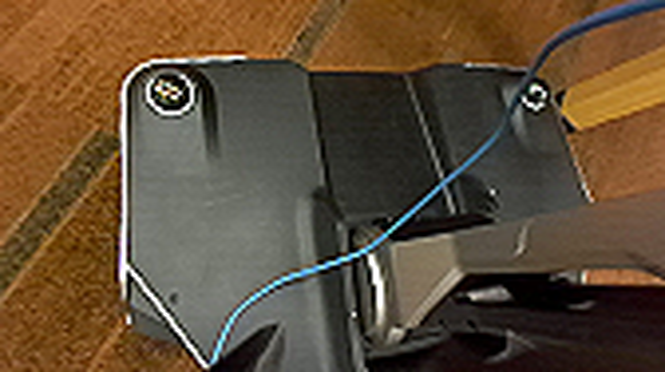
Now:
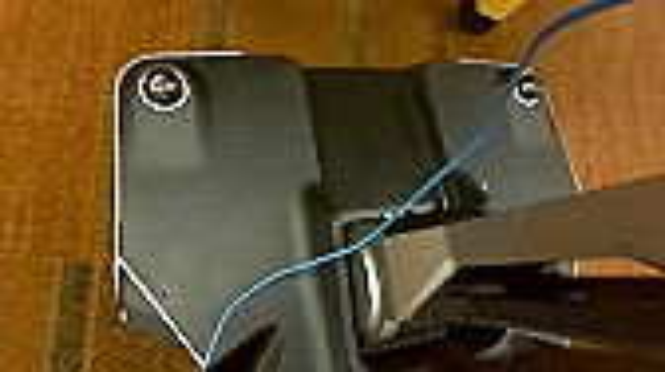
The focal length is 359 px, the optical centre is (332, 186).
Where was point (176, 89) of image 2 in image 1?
moved
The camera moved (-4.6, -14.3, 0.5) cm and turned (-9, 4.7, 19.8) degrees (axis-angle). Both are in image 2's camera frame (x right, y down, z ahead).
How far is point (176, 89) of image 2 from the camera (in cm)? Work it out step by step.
Same point in image 1: it moved, so can't triangulate
Estimated depth: about 41.9 cm
